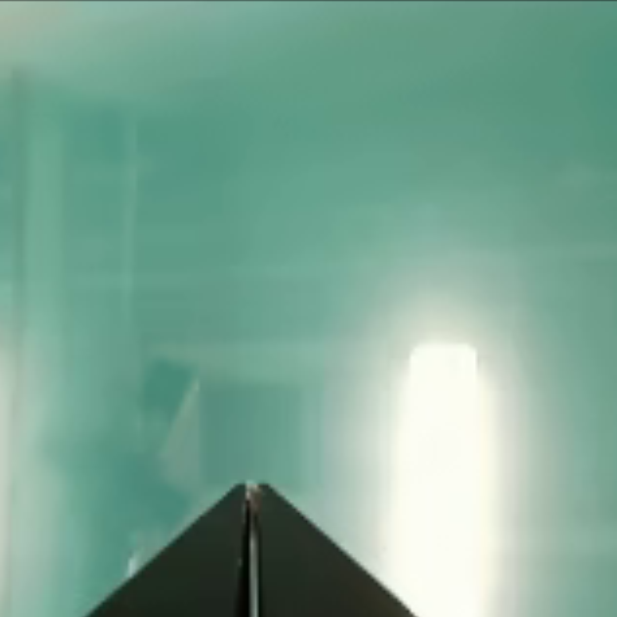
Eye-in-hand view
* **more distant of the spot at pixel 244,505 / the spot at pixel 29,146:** The spot at pixel 29,146
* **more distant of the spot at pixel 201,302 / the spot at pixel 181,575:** The spot at pixel 201,302
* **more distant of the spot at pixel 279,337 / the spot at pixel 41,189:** The spot at pixel 41,189
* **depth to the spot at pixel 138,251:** 478 mm
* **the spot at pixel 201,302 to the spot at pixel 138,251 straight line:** 50 mm
